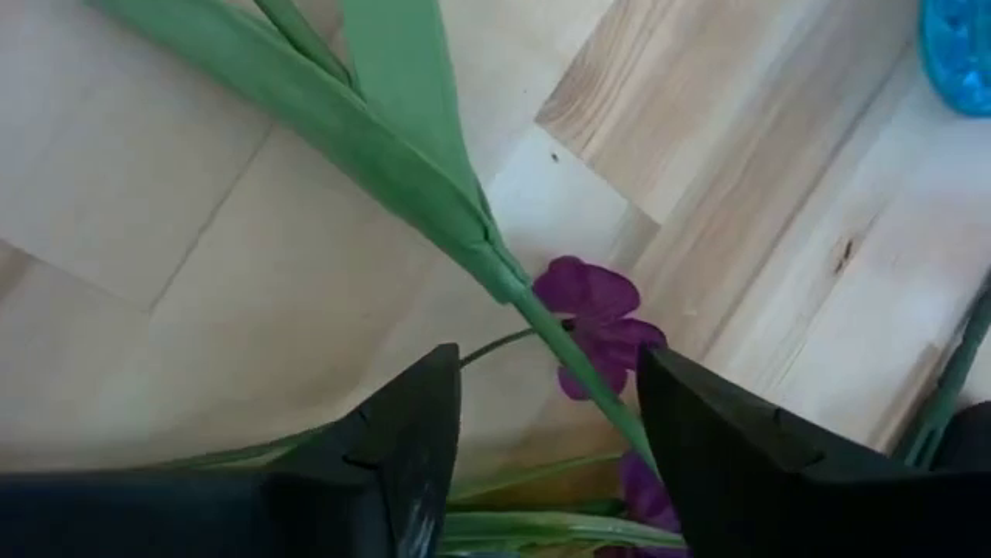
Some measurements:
How far off are the gripper fingertips from the purple bloom at [596, 316]?
=> 0.025 m
